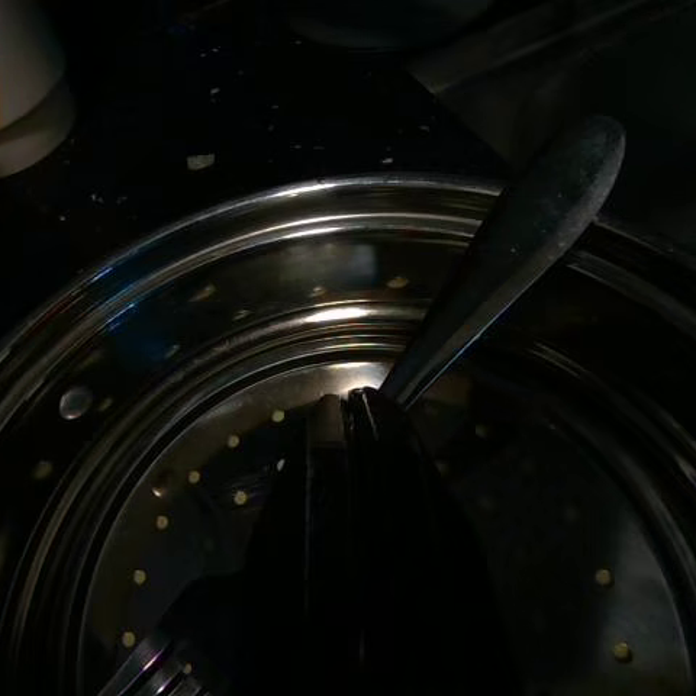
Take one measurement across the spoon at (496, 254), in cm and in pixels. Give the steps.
Actual span ≈ 1.4 cm
Edges: (476, 235), (530, 286)
Span in the image = √((530 − 476)² + (286 − 235)²) = 74 px
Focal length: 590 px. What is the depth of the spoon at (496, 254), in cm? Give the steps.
Distance = focal length × actual span ÷ span in the image = 590 × 1.4 ÷ 74 = 11.2 cm
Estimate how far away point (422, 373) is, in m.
0.111
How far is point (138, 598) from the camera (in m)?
0.147
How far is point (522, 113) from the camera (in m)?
0.303
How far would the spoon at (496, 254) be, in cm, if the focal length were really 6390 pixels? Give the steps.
Distance = focal length × actual span ÷ span in the image = 6390 × 1.4 ÷ 74 = 120.9 cm
